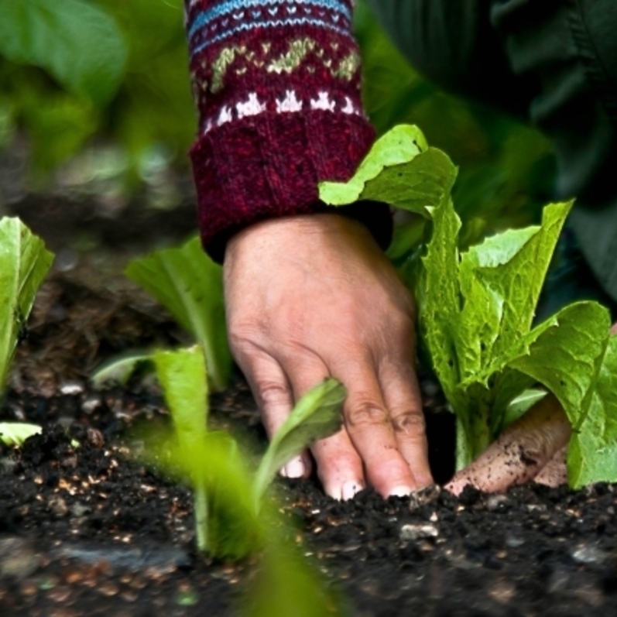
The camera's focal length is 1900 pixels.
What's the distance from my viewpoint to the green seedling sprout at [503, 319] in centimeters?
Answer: 86.5 centimetres.
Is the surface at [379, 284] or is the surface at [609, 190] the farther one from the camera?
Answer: The surface at [609, 190].
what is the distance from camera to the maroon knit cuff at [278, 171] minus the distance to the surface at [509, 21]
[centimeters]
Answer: -18.4 centimetres.
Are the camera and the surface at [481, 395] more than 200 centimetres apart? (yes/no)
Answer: No.
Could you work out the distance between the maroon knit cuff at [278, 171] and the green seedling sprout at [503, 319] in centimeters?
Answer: 17.1 centimetres.
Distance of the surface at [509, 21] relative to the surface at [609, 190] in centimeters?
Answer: 13.5 centimetres.
